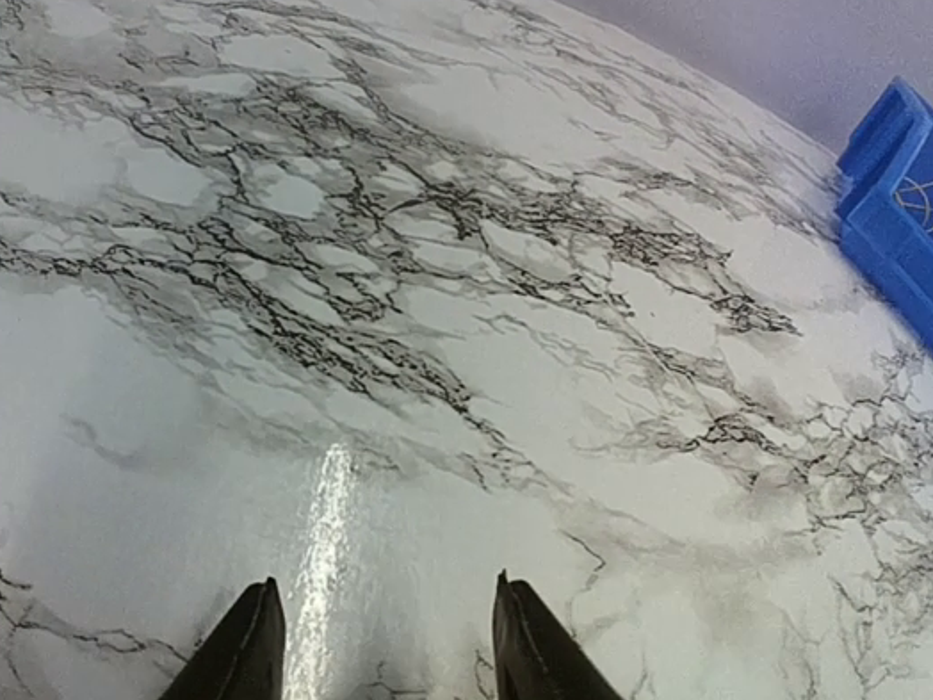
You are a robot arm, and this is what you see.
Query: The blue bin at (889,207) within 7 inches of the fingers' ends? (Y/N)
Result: N
